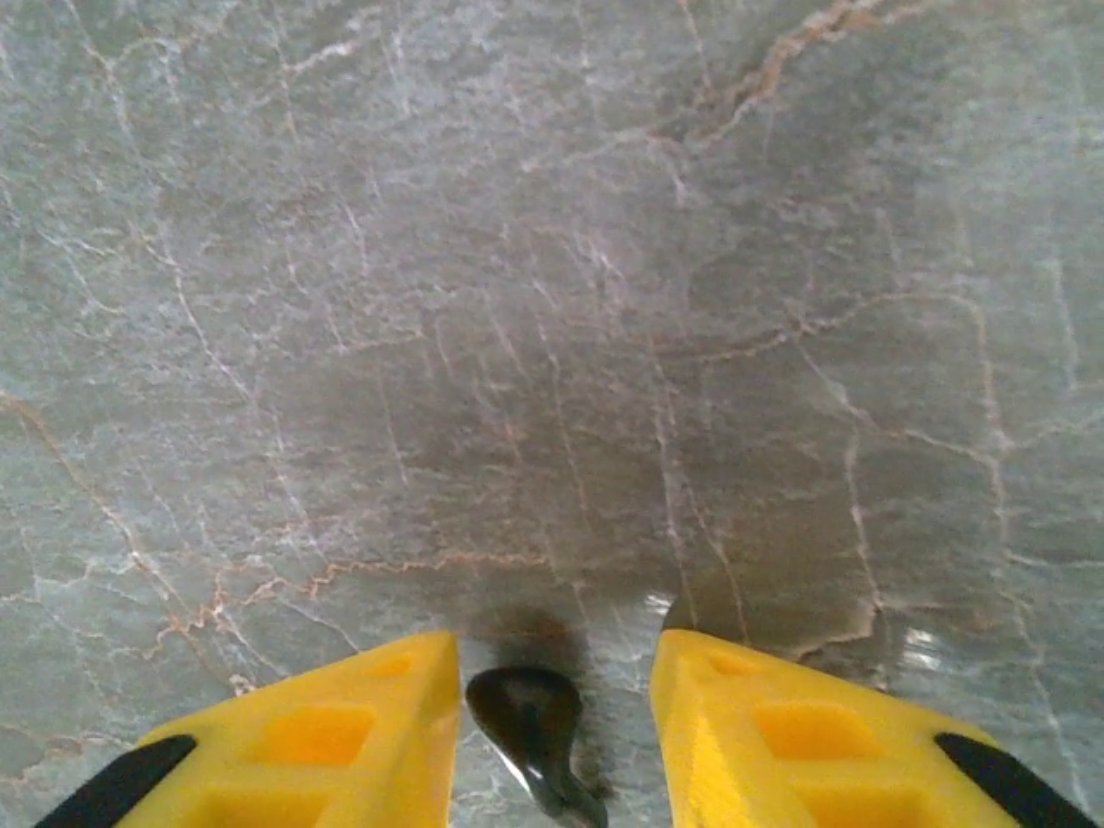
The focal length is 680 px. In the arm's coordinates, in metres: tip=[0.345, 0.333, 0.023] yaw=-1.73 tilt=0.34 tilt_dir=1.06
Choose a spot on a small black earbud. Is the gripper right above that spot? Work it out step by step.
Small black earbud: at (535, 721)
Where the gripper would land: (568, 648)
Offset right in the image ≈ -0.003 m
Offset up in the image ≈ -0.009 m
Image right, in the arm's axes = (cos(yaw), sin(yaw)) = (cos(-1.73), sin(-1.73)) = (-0.159, -0.987)
Image up, in the arm's axes = (-sin(yaw), cos(yaw)) = (0.987, -0.159)
Move = offset right × image right + offset up × image up = -0.003 × (-0.159, -0.987) + (-0.009) × (0.987, -0.159) = (-0.008, 0.004) m
Target = tip + move = (0.345, 0.333) + (-0.008, 0.004) = (0.337, 0.337) m
Distance to move = √((-0.008)² + 0.004²) = 0.009 m
Lined up (within 0.02 m)? 0.009 < 0.02, so yes
